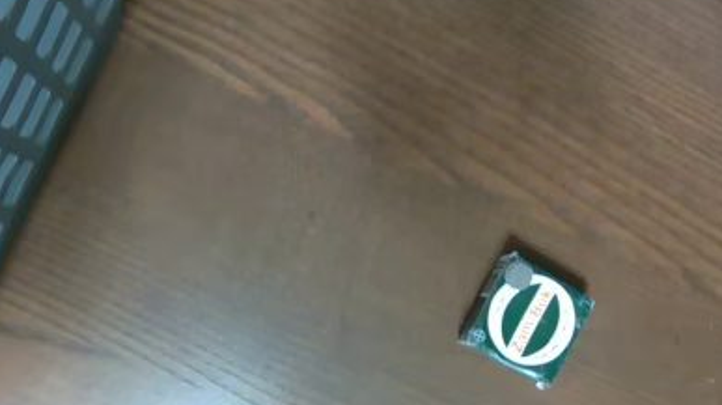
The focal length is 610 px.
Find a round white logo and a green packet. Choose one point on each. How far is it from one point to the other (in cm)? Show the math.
Round white logo: pixel (512, 349), depth ≈ 37.6 cm
Green packet: pixel (528, 314), depth ≈ 37.7 cm
Difference in the image plane ≈ 2.4 cm
Depth difference = 37.7 − 37.6 = 0.1 cm
Distance = √(difference in the image plane² + depth difference²) = √(2.4² + 0.1²) = 2.4 cm
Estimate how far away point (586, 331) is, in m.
0.407
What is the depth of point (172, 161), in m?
0.376
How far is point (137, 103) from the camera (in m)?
0.374
